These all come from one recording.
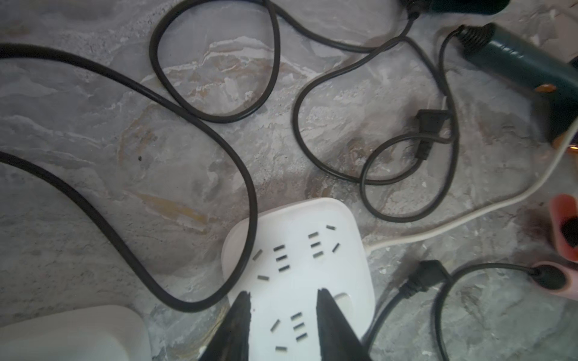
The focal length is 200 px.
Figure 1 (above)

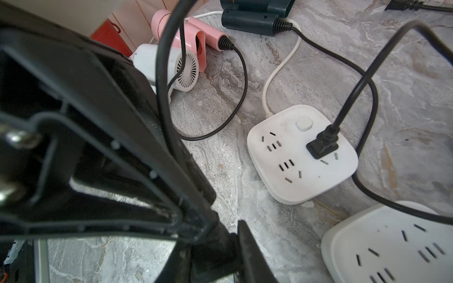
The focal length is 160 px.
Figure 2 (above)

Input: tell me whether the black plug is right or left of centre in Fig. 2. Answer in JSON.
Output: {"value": "right"}
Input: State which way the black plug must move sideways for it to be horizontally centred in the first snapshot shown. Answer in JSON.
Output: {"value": "left"}
